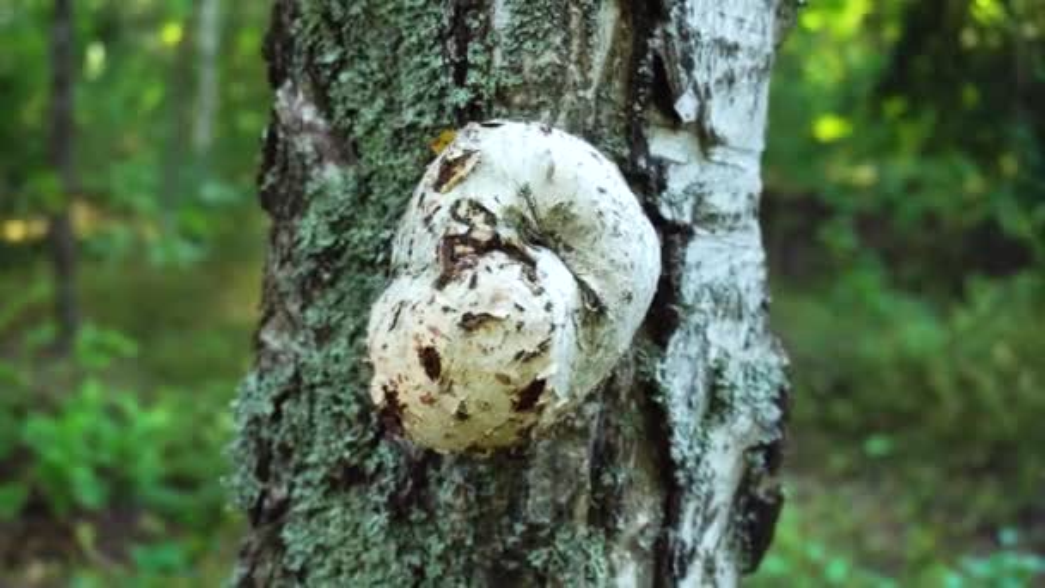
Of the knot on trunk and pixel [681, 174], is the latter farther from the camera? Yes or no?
Yes.
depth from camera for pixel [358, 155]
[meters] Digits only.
0.970
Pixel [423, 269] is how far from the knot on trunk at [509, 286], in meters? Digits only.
0.051
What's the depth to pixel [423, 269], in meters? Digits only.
0.810
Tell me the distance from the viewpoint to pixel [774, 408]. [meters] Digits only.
1.017
